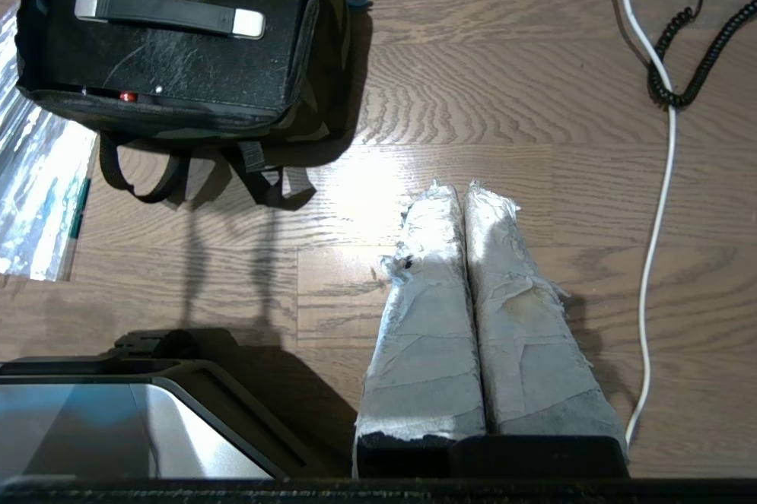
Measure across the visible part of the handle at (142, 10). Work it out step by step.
Real span ≈ 19.9 cm
Edge pixels: (75, 3), (264, 24)
Apparent span = √((264 - 75)² + (24 - 3)²) = 190 px
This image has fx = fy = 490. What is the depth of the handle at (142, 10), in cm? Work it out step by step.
Depth = focal length · real span / apparent span = 490 · 19.9 / 190 = 51.3 cm
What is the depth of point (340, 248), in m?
0.64
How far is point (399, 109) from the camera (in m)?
0.65
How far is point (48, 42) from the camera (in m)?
0.51
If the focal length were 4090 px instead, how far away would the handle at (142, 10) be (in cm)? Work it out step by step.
Depth = focal length · real span / apparent span = 4090 · 19.9 / 190 = 428.4 cm
